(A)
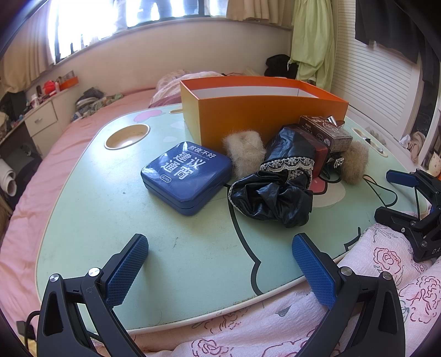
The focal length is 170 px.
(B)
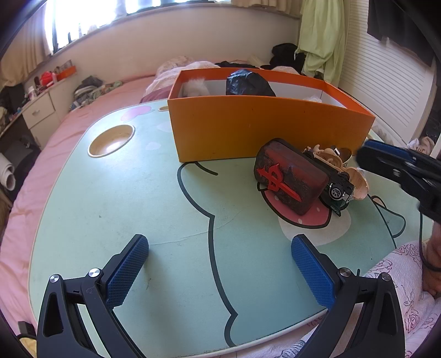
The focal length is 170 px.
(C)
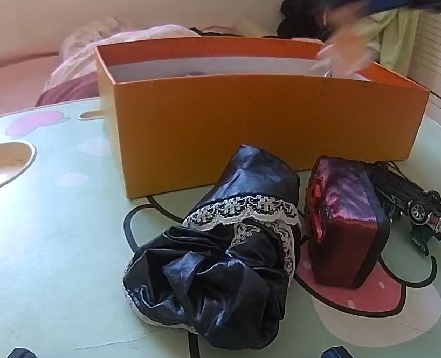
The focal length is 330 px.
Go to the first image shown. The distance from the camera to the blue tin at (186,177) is 13.6 centimeters.
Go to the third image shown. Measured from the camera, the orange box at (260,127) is 18.4 centimeters away.
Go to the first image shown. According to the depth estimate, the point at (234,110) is 15.2 centimeters from the camera.
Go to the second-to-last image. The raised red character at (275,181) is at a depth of 13.6 centimeters.
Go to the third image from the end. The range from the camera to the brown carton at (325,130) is 14.8 centimeters.
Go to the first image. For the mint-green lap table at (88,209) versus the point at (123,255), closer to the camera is the point at (123,255).
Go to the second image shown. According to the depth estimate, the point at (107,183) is 16.8 centimeters from the camera.
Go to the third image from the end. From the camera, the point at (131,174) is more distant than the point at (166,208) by 3.1 centimeters.
